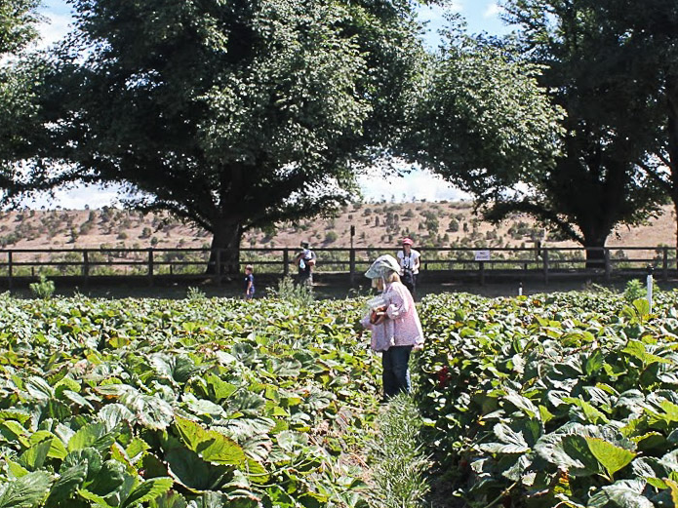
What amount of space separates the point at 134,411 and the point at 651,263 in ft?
105

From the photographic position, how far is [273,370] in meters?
5.60

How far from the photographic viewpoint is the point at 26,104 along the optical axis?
26391 millimetres

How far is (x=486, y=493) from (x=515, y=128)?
2470 cm

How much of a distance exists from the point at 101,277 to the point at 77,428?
93.3 feet

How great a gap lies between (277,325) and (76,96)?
2075cm

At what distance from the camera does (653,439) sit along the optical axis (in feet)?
10.1

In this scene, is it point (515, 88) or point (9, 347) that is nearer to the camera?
point (9, 347)

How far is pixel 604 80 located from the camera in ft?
100.0

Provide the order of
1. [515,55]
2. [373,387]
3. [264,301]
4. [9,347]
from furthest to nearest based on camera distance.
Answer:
[515,55]
[264,301]
[373,387]
[9,347]

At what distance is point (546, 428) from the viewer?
13.1ft

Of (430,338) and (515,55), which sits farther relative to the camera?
(515,55)

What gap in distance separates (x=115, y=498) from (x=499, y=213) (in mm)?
34894

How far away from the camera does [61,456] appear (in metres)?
3.02

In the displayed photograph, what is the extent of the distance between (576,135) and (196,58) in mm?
16734

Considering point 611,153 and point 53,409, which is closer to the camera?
point 53,409

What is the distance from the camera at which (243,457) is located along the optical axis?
3.30m

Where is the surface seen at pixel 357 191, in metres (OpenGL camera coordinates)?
(0.65, 2.16, -30.27)

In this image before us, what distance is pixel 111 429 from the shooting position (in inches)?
128

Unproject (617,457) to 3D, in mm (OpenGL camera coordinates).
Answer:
(931, -683, -2902)

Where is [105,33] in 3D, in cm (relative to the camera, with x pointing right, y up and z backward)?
(-692, 658, -2650)

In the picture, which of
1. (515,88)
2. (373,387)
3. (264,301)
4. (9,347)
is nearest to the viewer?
(9,347)

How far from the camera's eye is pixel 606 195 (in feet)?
120
